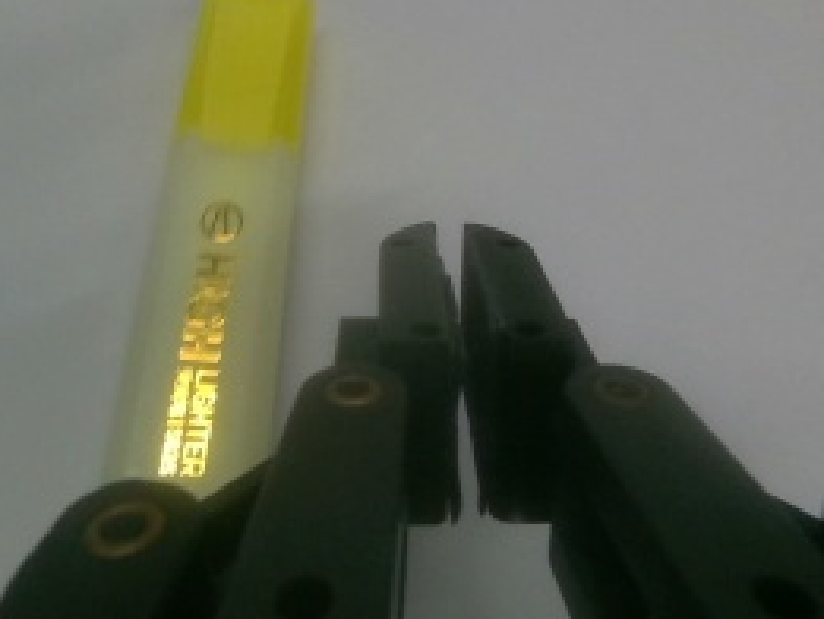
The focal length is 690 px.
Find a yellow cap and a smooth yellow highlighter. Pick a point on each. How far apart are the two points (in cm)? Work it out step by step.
Yellow cap: pixel (254, 36), depth ≈ 14.4 cm
Smooth yellow highlighter: pixel (194, 437), depth ≈ 11.6 cm
Difference in the image plane ≈ 7.6 cm
Depth difference = 14.4 − 11.6 = 2.8 cm
Straight-line distance = √(difference in the image plane² + depth difference²) = √(7.6² + 2.8²) = 8.1 cm
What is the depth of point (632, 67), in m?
0.17
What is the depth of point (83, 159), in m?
0.14
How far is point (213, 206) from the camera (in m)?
0.13
